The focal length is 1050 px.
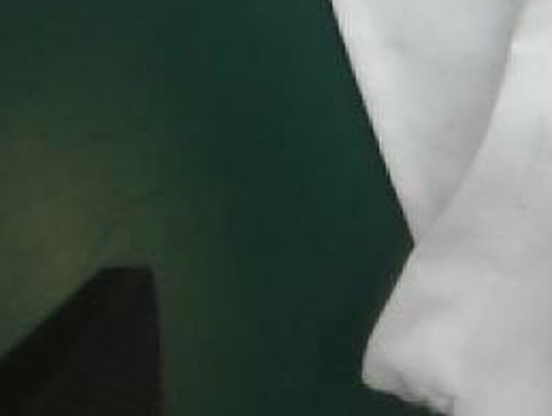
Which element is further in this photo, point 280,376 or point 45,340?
point 280,376

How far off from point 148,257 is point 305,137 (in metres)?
0.047

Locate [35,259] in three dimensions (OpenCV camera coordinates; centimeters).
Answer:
(-5.6, 1.1, 26.1)

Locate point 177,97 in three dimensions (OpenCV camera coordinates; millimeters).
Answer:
(-23, -26, 247)

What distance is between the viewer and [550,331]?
243 millimetres

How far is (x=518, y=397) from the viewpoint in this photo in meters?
0.247

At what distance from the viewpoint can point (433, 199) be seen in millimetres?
241

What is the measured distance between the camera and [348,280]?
250 mm

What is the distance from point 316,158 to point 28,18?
0.074 metres

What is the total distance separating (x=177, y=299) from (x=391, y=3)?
0.284 ft

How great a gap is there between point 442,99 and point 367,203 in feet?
0.099

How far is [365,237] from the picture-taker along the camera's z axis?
0.811ft

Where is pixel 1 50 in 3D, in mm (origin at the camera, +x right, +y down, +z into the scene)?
(-64, -37, 251)

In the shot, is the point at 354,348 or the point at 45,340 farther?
the point at 354,348

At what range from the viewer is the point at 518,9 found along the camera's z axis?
0.228 meters

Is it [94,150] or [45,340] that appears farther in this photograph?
[94,150]

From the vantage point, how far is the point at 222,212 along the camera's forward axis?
0.251 metres

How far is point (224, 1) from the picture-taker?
9.43 inches

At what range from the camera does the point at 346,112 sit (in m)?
0.241

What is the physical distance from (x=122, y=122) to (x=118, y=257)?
32 millimetres

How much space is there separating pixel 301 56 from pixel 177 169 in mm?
40
